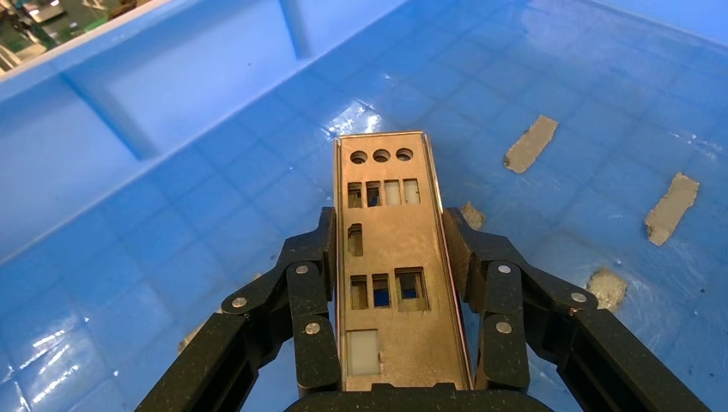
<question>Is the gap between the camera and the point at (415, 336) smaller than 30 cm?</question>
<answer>yes</answer>
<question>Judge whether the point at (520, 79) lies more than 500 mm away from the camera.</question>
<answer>no</answer>
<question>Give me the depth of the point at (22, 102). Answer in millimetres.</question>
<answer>168 mm</answer>
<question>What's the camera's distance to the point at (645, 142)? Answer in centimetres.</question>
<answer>19.7 cm</answer>
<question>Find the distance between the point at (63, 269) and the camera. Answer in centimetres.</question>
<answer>19.5 cm</answer>
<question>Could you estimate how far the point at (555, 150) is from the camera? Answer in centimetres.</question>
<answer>20.1 cm</answer>
